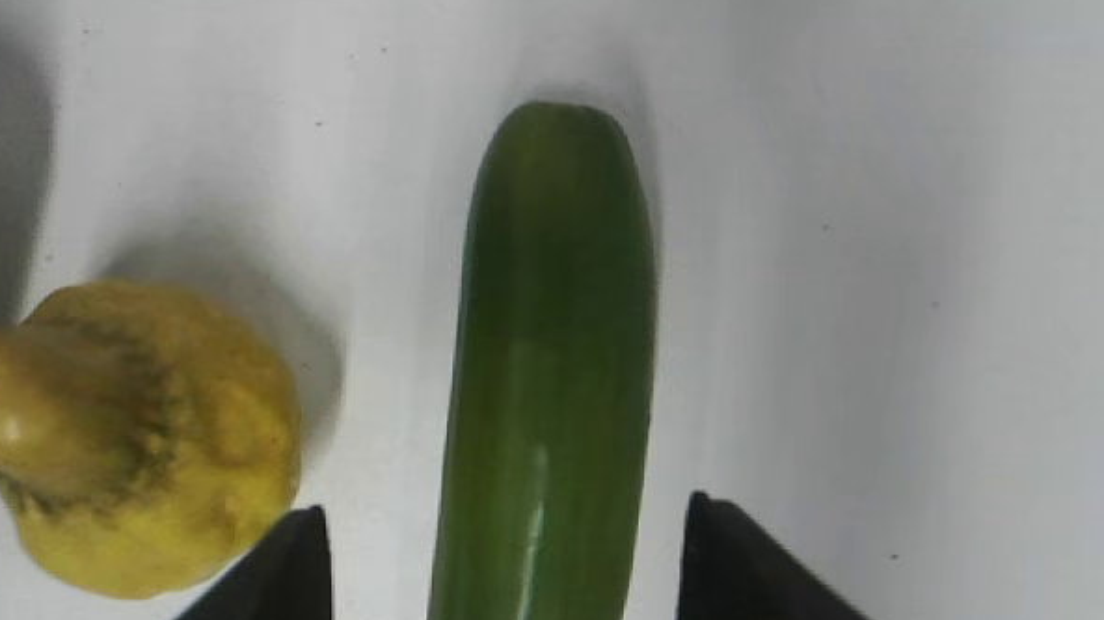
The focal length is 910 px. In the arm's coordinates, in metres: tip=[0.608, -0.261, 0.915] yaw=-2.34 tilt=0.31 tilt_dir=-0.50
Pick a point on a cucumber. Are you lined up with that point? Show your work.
Cucumber: at (537, 464)
Going straight down, the gripper lands at: (526, 443)
Offset right in the picture ≈ 0.003 m
Offset up in the picture ≈ -0.004 m
Picture right, in the arm's axes = (cos(yaw), sin(yaw)) = (cos(-2.34), sin(-2.34)) = (-0.696, -0.718)
Picture up, in the arm's axes = (-sin(yaw), cos(yaw)) = (0.718, -0.696)
Move = offset right × picture right + offset up × picture up = 0.003 × (-0.696, -0.718) + (-0.004) × (0.718, -0.696) = (-0.005, 0.001) m
Goal = tip + move = (0.608, -0.261) + (-0.005, 0.001) = (0.603, -0.260) m
Length of the move = √((-0.005)² + 0.001²) = 0.005 m
Lined up (within 0.02 m)? 0.005 < 0.02, so yes
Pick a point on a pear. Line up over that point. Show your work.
Pear: at (127, 434)
Going straight down, the gripper lands at: (526, 443)
Offset right in the picture ≈ -0.075 m
Offset up in the picture ≈ 0.007 m
Picture right, in the arm's axes = (cos(yaw), sin(yaw)) = (cos(-2.34), sin(-2.34)) = (-0.696, -0.718)
Picture up, in the arm's axes = (-sin(yaw), cos(yaw)) = (0.718, -0.696)
Move = offset right × picture right + offset up × picture up = -0.075 × (-0.696, -0.718) + 0.007 × (0.718, -0.696) = (0.057, 0.049) m
Goal = tip + move = (0.608, -0.261) + (0.057, 0.049) = (0.665, -0.212) m
Length of the move = √(0.057² + 0.049²) = 0.075 m
Lined up already (within 0.02 m)? 0.075 ≥ 0.02, so no
